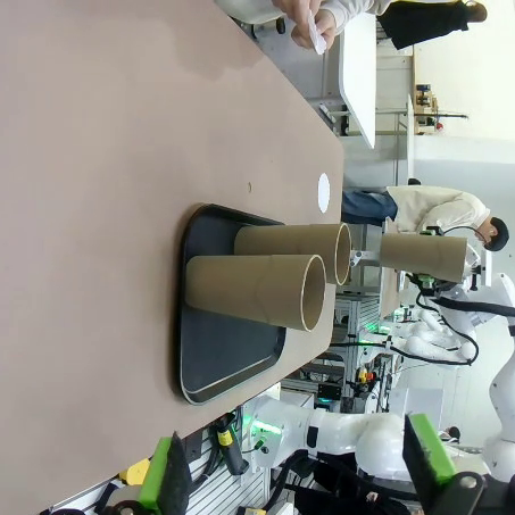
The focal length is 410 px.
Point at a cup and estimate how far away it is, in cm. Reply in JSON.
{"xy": [279, 290], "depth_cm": 42.7}
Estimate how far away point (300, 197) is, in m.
0.85
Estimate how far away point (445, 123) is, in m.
3.67
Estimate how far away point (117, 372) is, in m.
0.39
